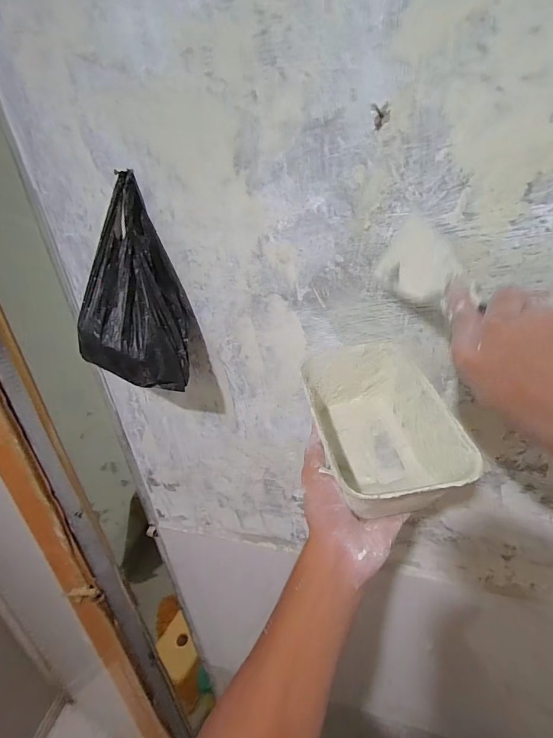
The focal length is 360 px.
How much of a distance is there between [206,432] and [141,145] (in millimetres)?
385

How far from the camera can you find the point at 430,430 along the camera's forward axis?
34.4 cm

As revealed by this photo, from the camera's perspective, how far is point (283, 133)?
35.6 centimetres

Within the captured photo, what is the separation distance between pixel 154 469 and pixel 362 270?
0.495 m

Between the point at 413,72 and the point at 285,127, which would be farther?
the point at 285,127

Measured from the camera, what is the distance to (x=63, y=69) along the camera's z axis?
15.61 inches

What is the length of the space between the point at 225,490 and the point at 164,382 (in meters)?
0.274

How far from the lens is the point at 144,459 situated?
64.3 centimetres

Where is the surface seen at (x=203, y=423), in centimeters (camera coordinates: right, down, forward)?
(-11.3, 8.4, 56.0)

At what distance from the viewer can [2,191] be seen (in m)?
0.514

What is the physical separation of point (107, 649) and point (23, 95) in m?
0.921

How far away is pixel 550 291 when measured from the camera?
0.344m

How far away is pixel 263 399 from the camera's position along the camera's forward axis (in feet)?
1.656

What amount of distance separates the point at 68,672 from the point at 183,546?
3.159 feet

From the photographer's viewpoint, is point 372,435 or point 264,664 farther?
point 372,435

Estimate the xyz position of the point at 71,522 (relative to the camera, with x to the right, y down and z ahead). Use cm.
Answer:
(-33.9, 25.4, 59.9)

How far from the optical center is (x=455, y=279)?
0.308 m

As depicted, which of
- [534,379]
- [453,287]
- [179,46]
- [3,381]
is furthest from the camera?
[3,381]

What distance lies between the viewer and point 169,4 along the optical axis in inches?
13.42

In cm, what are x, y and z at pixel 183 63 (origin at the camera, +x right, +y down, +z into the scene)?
(-9.1, -30.0, 35.6)

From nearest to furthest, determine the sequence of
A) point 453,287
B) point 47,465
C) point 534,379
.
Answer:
1. point 534,379
2. point 453,287
3. point 47,465

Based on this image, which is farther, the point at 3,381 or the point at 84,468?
the point at 84,468

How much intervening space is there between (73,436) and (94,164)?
139.5cm
